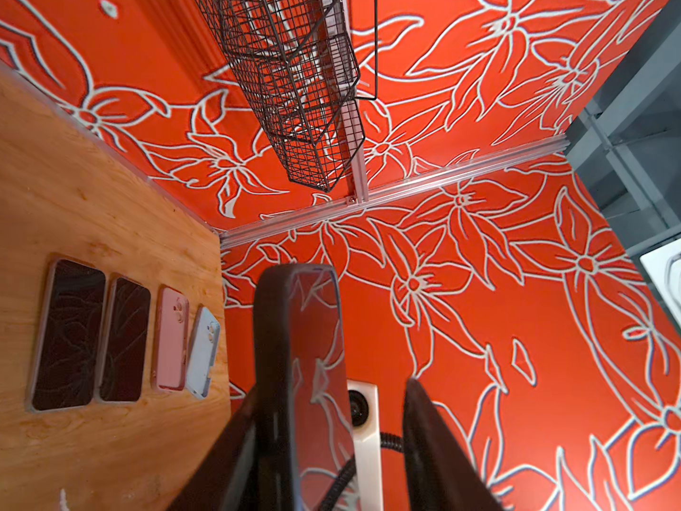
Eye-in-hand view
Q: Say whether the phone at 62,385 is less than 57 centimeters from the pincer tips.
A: yes
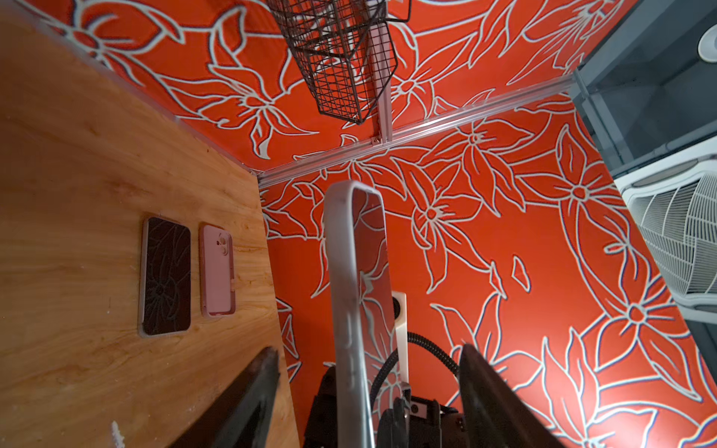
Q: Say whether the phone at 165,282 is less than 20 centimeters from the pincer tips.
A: no
